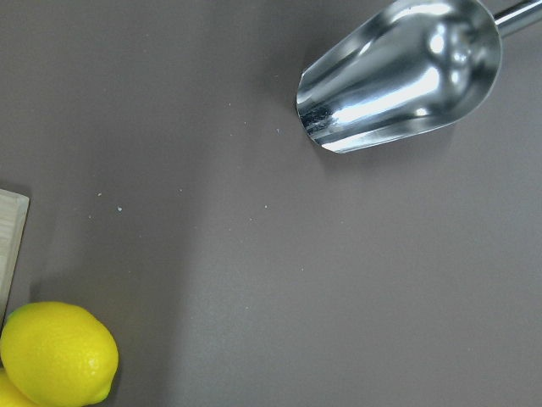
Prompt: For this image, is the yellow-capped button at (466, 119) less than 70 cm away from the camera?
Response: The camera can't see the yellow-capped button from here.

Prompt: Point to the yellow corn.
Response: There isn't a yellow corn in this view.

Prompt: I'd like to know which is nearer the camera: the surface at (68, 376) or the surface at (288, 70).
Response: The surface at (68, 376)

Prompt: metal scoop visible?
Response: Yep

